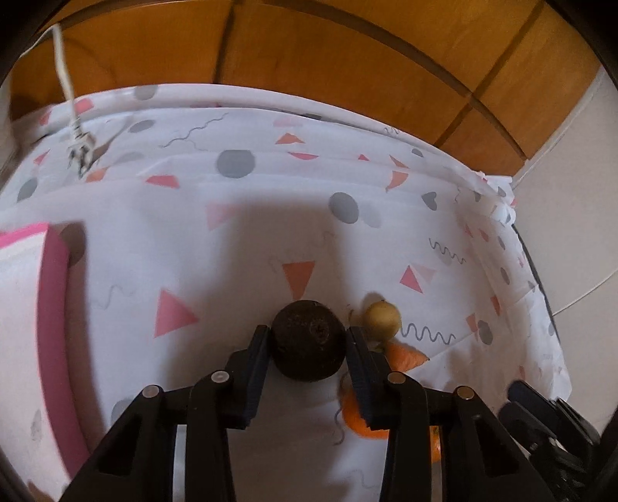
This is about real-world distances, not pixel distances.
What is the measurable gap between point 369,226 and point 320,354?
13.6 centimetres

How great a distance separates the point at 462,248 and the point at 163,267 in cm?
31.8

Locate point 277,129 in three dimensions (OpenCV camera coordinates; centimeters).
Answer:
(-3.2, -15.2, 22.7)

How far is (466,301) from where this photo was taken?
21.4cm

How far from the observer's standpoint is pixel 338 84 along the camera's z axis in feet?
0.797

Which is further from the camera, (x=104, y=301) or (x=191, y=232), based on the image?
(x=191, y=232)

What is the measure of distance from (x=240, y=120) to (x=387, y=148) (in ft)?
0.677

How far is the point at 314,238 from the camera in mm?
176

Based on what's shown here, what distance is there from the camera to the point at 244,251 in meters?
0.149

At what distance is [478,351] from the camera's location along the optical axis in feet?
0.609

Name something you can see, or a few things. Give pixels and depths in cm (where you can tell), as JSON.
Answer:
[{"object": "small yellow fruit", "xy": [382, 317], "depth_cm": 14.8}, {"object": "dark round fruit", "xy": [308, 341], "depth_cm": 11.0}, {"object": "pink-rimmed tray", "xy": [54, 309]}, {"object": "plug", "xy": [79, 151]}, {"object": "carrot", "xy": [406, 355], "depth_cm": 12.0}, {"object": "orange", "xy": [359, 423]}]

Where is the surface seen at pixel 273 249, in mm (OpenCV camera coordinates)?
(-22, -13, 158)

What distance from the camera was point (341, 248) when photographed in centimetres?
18.2

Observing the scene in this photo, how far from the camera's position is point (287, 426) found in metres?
0.105

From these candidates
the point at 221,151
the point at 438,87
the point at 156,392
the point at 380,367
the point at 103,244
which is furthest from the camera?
the point at 438,87

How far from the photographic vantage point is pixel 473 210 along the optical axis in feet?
1.028

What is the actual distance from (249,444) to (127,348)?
0.259ft

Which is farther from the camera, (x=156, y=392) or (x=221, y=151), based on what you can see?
(x=221, y=151)
